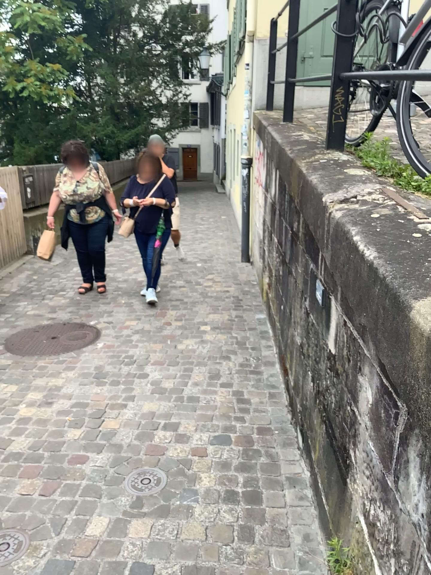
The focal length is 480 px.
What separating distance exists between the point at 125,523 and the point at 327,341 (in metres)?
1.08

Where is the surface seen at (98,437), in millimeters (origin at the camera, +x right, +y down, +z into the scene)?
(-594, 804, 2459)

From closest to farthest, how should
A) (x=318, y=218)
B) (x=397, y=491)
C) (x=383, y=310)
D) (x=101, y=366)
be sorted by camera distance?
(x=383, y=310), (x=397, y=491), (x=318, y=218), (x=101, y=366)

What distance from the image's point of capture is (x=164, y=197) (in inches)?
182

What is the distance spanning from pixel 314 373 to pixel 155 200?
3.12m

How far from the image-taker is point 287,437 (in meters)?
2.42

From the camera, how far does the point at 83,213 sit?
4.77 metres

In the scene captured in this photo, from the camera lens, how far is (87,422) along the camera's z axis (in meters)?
2.61

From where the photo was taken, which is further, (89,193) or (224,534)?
(89,193)

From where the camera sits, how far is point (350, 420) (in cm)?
136

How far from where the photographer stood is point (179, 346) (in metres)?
3.64

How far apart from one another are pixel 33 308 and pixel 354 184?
392 centimetres

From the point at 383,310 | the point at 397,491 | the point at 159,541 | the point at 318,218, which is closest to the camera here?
the point at 383,310

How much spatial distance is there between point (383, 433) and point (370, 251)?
433 millimetres

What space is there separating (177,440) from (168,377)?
730 millimetres

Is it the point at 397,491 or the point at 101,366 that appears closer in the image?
the point at 397,491

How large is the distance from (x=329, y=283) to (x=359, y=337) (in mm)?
159

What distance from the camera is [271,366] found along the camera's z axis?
3.29m

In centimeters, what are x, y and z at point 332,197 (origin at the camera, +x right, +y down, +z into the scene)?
(34, -24, 137)

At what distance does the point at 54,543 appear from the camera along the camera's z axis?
1785 mm

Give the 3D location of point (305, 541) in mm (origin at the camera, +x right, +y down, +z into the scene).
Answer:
(334, 958, 1766)

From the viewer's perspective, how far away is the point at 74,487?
82.4 inches
